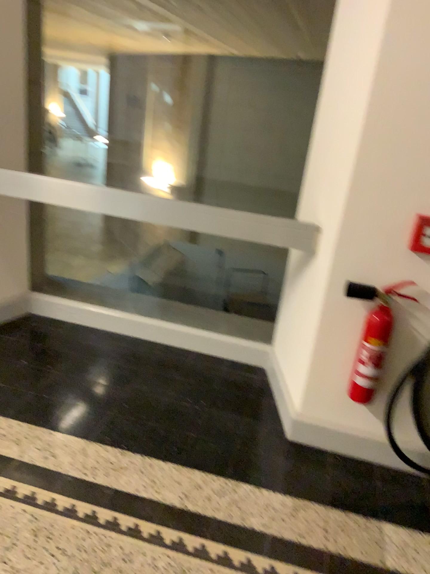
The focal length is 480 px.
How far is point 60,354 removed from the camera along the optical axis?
2604mm

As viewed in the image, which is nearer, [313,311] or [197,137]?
[313,311]

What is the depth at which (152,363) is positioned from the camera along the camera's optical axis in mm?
2639

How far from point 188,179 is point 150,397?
115cm

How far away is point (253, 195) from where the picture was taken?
2.49 m

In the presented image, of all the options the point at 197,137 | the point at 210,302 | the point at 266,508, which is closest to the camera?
the point at 266,508

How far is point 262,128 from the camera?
236 cm

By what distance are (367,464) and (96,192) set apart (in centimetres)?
172

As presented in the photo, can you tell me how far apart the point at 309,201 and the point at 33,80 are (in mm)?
1673

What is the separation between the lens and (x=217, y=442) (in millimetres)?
2104

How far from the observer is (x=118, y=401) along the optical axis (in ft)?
7.49

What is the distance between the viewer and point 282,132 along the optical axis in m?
2.34

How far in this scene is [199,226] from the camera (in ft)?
7.12

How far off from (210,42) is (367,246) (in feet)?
4.21

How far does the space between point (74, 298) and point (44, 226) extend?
480 millimetres

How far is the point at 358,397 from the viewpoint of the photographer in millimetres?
1960

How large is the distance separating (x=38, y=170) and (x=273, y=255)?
151 centimetres

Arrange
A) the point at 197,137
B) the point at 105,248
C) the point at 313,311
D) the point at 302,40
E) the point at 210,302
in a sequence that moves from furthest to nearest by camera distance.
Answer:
the point at 210,302 > the point at 105,248 > the point at 197,137 > the point at 302,40 > the point at 313,311

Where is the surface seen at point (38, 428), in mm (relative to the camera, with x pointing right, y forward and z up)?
(-768, 2051, -616)

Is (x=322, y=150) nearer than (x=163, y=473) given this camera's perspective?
No

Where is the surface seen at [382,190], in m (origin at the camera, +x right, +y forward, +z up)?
(0.62, 1.77, 0.35)

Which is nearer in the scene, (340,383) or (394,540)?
(394,540)

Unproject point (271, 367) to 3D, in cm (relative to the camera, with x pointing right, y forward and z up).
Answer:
(30, 257, -45)
